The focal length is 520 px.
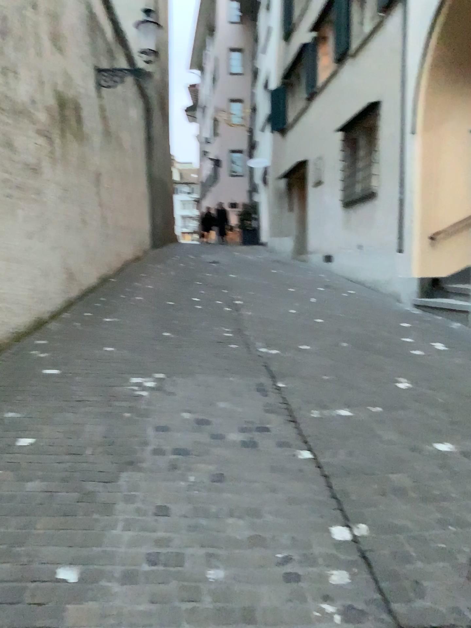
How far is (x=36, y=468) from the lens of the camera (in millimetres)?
2805

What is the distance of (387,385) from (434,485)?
1584mm

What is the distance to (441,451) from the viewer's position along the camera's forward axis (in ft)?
10.4

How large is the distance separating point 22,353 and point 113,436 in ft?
6.72

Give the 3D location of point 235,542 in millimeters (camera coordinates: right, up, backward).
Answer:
(4, -1025, -2275)

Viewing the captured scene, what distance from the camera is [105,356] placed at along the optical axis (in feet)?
15.9

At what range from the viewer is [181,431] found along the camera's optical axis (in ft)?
11.1

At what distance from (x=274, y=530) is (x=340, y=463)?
2.64ft

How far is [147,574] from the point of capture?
2039 mm

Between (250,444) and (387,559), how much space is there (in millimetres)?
1214

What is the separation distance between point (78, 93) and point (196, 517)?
195cm

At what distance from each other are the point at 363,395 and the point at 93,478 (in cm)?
225

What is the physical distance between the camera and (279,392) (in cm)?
418

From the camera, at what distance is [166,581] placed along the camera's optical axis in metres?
2.01

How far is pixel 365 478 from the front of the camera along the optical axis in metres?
2.88

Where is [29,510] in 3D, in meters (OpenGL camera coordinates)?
(-0.95, -0.94, -2.42)

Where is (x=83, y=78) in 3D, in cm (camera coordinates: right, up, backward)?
(-62, 94, -215)

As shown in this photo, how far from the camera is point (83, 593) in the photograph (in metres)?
1.91
